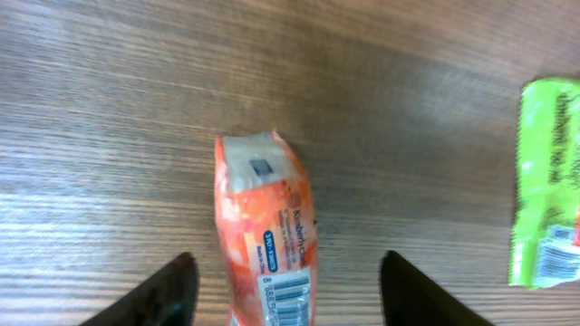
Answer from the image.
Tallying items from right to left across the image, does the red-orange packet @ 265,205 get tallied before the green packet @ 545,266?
no
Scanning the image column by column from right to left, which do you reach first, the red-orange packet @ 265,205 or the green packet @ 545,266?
the green packet
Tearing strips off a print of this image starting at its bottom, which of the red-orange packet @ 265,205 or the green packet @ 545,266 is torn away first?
the green packet
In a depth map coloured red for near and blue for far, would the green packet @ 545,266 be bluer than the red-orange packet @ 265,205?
yes
